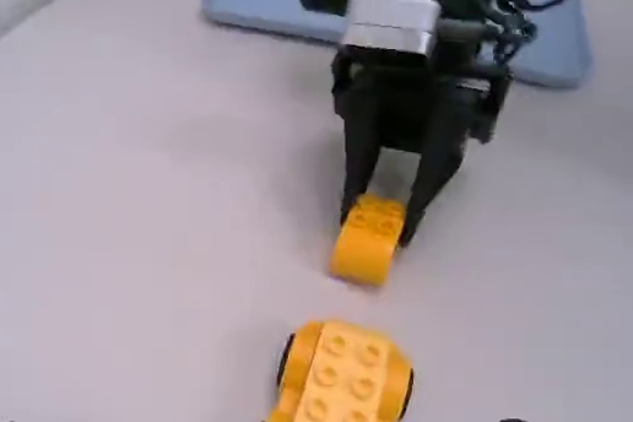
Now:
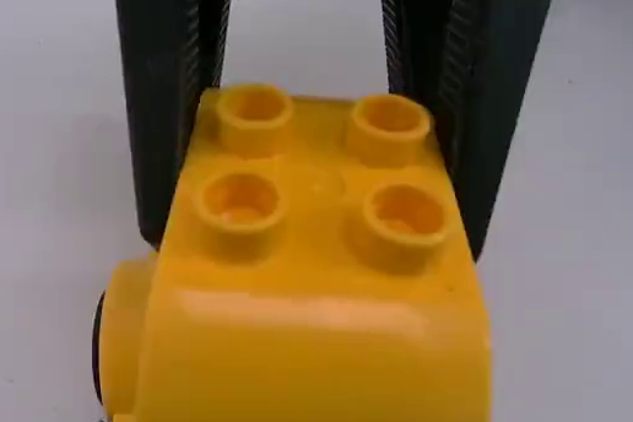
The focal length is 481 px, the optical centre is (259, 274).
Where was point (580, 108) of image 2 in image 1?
[613, 280]
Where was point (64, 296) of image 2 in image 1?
[276, 324]
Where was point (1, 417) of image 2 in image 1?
[245, 372]
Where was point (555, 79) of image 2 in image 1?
[606, 253]
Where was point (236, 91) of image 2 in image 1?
moved
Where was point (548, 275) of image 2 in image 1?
[530, 383]
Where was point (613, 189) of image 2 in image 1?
[602, 343]
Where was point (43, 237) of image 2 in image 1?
[269, 290]
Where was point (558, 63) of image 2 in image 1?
[616, 240]
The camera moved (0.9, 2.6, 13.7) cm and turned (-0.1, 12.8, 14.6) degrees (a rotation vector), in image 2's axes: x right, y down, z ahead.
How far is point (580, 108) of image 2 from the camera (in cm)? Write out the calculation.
Match in image 1: (613, 280)
Lens distortion: small
Corrected for the turn = (613, 280) rotated by (0.1, -12.8, -14.6) degrees = (461, 212)
Shift in x = 461 - 580 = -119 px
Pixels from centre = 461 - 259 = 202 px
Depth = (focal length · move right - pixels from centre · move ahead) / shift = (481 · 0.9 - 202 · 13.7) / (-119) = (432.9 - 2767.4) / (-119) = -2334.5 / (-119) = 19.6 cm
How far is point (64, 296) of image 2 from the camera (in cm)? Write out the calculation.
Match in image 1: (276, 324)
Lens distortion: small
Corrected for the turn = (276, 324) rotated by (0.1, -12.8, -14.6) degrees = (181, 332)
Shift in x = 181 - 64 = 117 px
Pixels from centre = 181 - 259 = -78 px
Depth = (focal length · move right - pixels from centre · move ahead) / shift = (481 · 0.9 - (-78) · 13.7) / 117 = (432.9 - (-1068.6)) / 117 = 1501.5 / 117 = 12.8 cm
